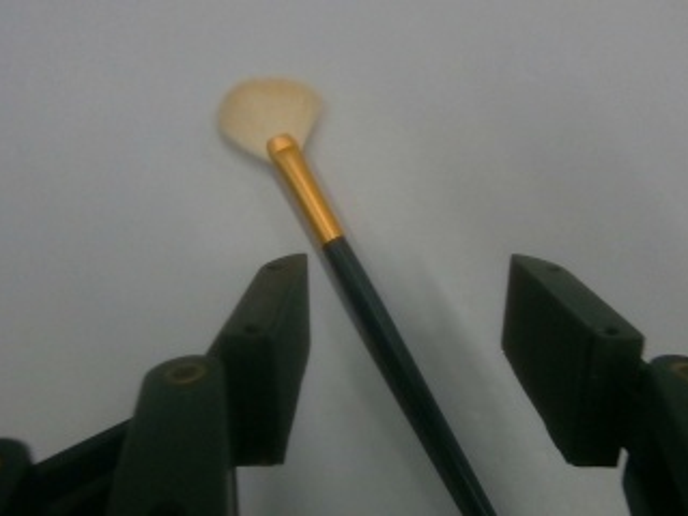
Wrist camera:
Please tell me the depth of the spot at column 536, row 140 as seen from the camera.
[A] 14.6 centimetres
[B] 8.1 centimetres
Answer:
[A]
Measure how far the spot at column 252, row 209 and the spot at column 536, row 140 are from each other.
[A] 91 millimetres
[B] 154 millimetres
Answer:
[A]
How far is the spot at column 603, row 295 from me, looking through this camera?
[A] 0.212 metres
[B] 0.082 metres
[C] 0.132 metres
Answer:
[C]
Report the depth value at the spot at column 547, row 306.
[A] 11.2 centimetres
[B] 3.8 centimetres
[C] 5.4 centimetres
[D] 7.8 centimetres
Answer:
[D]
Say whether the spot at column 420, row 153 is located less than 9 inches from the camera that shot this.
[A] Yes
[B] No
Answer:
[A]
